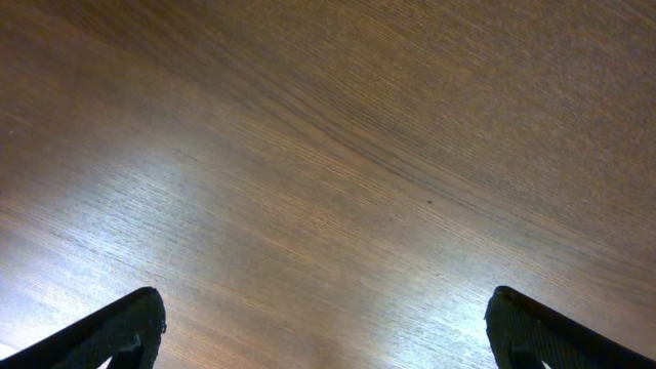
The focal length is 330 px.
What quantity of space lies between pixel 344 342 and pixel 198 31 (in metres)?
0.309

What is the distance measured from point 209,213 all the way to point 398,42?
212 mm

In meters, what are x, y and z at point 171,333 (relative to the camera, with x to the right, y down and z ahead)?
(-0.169, 0.158, 0.353)

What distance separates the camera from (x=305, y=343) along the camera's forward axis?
339 mm

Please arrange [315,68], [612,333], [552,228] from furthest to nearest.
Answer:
[612,333]
[552,228]
[315,68]

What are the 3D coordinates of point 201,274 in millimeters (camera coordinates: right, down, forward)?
(-125, 86, 323)

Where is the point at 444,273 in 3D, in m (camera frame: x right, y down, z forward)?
(0.102, 0.078, 0.296)

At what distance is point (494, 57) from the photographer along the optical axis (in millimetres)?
235

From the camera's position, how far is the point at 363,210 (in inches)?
11.18

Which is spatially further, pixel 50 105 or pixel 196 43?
pixel 50 105

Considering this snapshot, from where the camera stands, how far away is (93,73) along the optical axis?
0.876 ft

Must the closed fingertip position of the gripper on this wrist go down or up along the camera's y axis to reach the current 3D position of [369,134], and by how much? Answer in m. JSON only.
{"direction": "up", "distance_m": 0.074}

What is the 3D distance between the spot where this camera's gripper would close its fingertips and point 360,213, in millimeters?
192

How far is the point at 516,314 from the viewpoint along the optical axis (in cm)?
8.1

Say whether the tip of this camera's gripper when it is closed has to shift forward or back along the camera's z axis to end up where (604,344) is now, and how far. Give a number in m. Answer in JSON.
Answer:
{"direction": "back", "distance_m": 0.034}

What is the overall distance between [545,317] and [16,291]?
48.4 cm

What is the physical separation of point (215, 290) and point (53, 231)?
0.555 feet

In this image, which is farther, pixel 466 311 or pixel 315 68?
pixel 466 311

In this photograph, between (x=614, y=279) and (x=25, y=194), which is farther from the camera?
(x=25, y=194)

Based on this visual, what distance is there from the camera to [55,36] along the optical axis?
26.0cm

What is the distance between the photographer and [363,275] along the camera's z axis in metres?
0.305

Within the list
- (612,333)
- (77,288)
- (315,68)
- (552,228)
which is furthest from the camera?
(77,288)

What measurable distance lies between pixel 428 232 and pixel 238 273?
0.181 m

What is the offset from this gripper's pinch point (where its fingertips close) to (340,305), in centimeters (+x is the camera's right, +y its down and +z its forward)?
(1.2, 8.2, 22.4)

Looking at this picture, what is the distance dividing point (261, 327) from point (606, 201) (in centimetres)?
32.6

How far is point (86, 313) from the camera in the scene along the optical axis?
355 millimetres

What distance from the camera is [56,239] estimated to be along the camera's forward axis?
1.070ft
